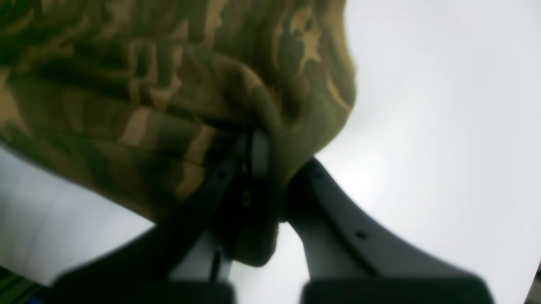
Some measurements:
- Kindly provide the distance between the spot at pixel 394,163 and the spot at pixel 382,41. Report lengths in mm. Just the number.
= 124
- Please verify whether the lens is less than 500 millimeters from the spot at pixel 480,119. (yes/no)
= Yes
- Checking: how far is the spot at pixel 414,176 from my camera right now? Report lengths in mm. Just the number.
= 250
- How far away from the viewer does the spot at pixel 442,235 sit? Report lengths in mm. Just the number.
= 256
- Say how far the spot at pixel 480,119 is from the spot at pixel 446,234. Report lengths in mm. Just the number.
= 134
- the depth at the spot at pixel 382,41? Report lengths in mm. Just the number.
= 229
